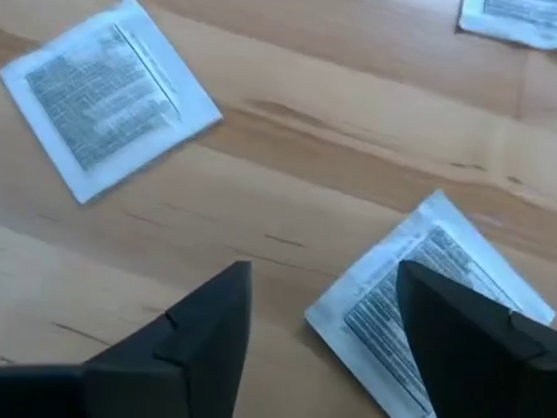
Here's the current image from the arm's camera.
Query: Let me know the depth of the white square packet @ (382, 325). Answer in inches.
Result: Roughly 4.3 in.
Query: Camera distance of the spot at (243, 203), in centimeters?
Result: 12.0 cm, roughly.
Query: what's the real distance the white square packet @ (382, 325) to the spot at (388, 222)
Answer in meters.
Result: About 0.030 m apart.
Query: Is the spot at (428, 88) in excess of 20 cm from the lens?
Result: No.
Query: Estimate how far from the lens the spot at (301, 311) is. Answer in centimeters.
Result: About 11.1 cm from the camera.
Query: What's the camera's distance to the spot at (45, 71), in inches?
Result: The camera is 5.1 in from the spot at (45, 71).
